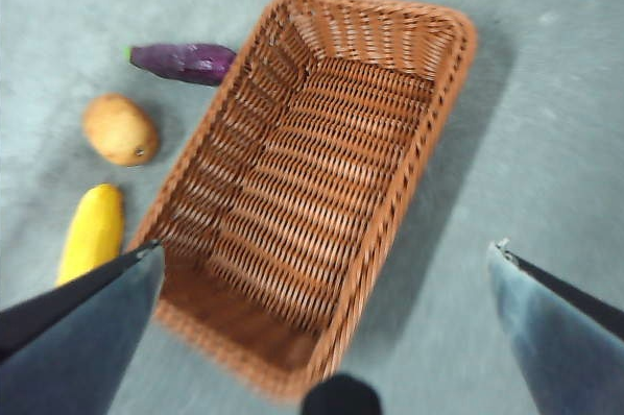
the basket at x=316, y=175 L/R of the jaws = left
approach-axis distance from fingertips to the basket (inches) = 9.8
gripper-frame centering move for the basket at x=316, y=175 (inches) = 0.6 to the left and 3.1 down
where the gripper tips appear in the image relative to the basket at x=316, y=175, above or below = below
